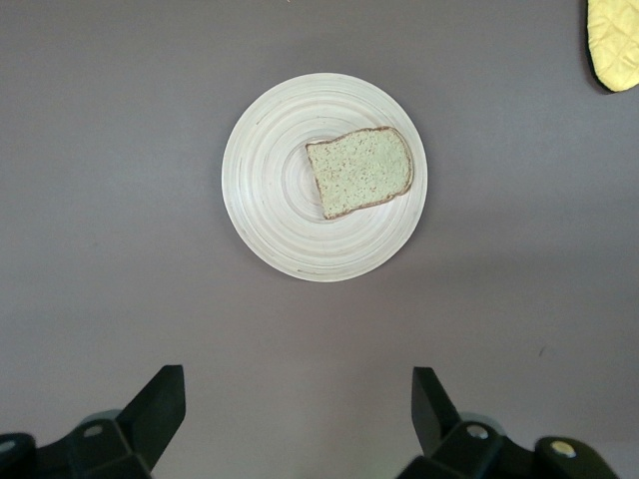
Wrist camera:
Q1. The spot at pixel (320, 46) further away than the spot at pixel (285, 419)?
A1. No.

Q2. Say whether the spot at pixel (595, 118) is located less than 200 millimetres from the camera that shot this.
A2. No.

Q3. Judging from the image, how far is the spot at pixel (320, 46) from the spot at pixel (285, 419) (mm)?
A3. 613

Q4. The spot at pixel (595, 118) from the spot at pixel (329, 377), distance (mm)?
A4. 584

Q5. please estimate depth for the spot at pixel (329, 377)
Answer in mm.
A5. 655

Q6. How far does the camera sit from the spot at pixel (288, 168) (mm)?
A6. 594

Q7. Tell me the distance between the spot at pixel (288, 168) and the spot at pixel (144, 126). Answer in mm.
A7. 237

Q8. Need depth of the spot at pixel (245, 265) from the camera. Answer in mm.
A8. 634

